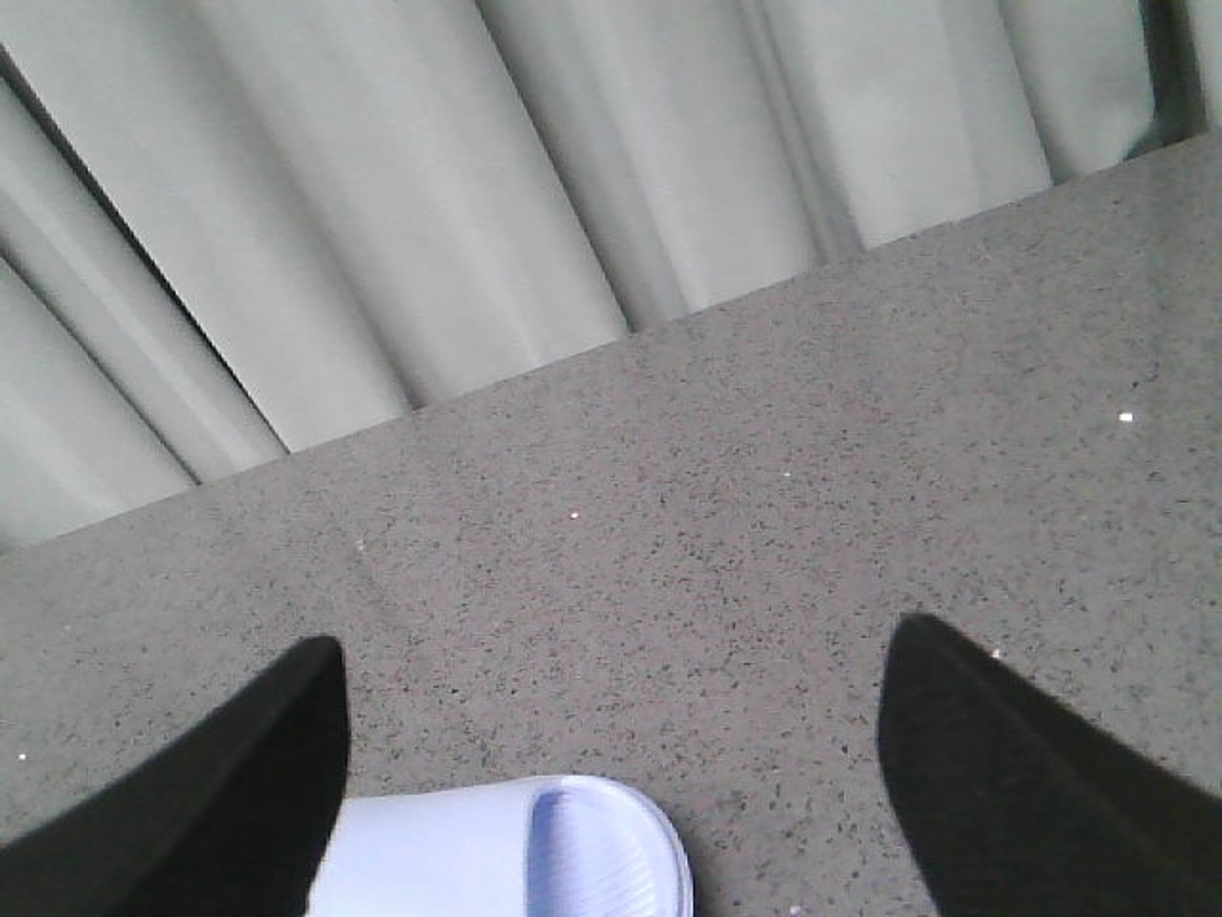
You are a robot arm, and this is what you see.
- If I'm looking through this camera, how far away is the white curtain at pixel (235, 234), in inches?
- 23.2 in.
